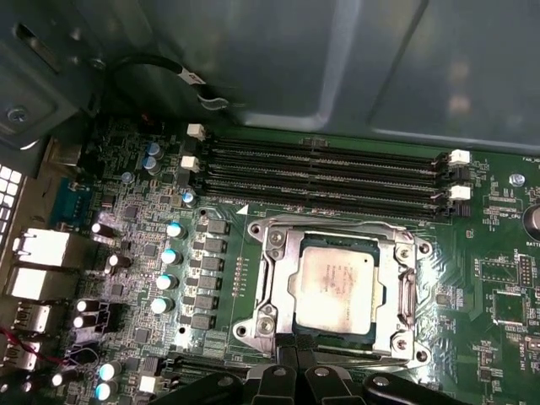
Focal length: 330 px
Depth to point [226, 283], please. In cm, please. Just the number.
18.5

How much distance lies between point [226, 283] and point [487, 384], point to point? In cm, please. Just the number.
14.3

Tell me how far into the scene point [506, 22] sits, measured from the camera. In cm, please. Just the number.
11.3

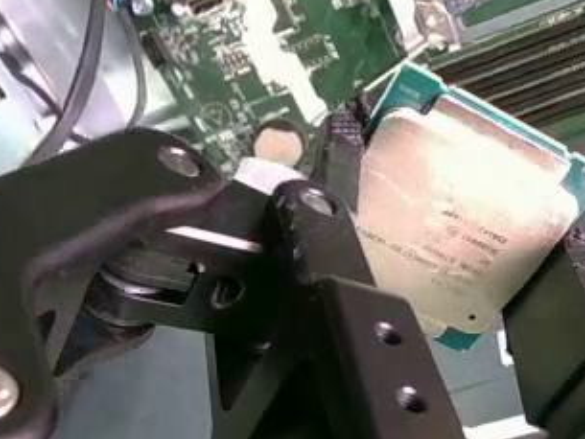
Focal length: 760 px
Depth to point [43, 142], please. In cm, please. Just the number.
25.0

How much distance lies between point [231, 106] and point [357, 66], point to point? In cm, please. Just the number.
5.4

Tell me how far into the scene point [277, 309] sits, measured from the camera. In cm, please. Just the number.
10.6

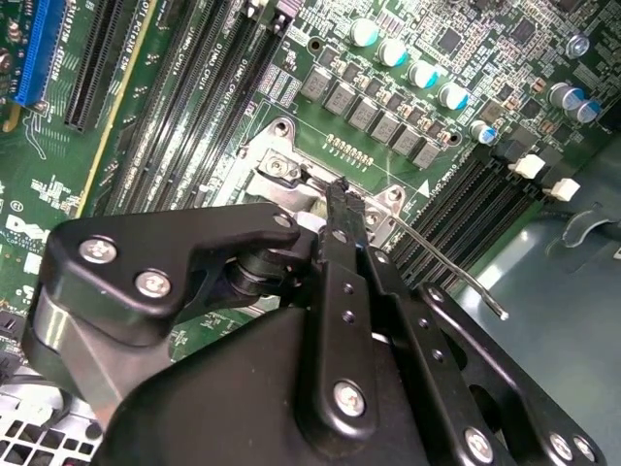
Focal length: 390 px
Depth to point [19, 36], please. In cm, please. Just the number.
11.9

How much distance lies between point [399, 309] and point [19, 36], point to point? In cm, please. Just the number.
14.1

Tell me how far into the scene point [472, 427] sits, measured from the camera. In cm, please. Just the number.
6.9

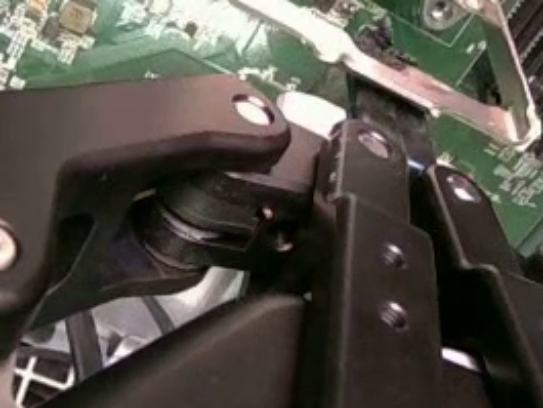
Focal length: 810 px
Depth to point [238, 312], please. In cm, please. Just the number.
8.7

How much distance lies between point [460, 23] and point [353, 292], point to point? In cm, please. Just the number.
13.0

Tell me how far into the scene point [460, 1] sits, measured from the camera. In cm, please. Just the number.
18.9

